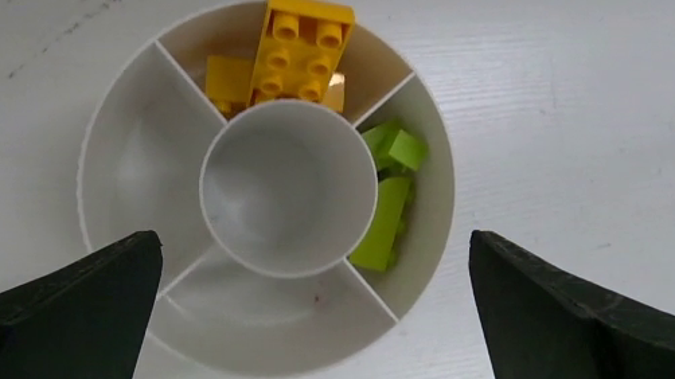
> Is the white bowl near (237, 319) placed to the right of the hand? (Y/N)
N
> So in this shot, is the white bowl near (237, 319) right or left of the small lime-green plastic brick near (374, 254)?
left
> Hey, if I nudge the gripper 2 cm forward, are the fingertips going to end up short of the small lime-green plastic brick near (374, 254)? (Y/N)
Y
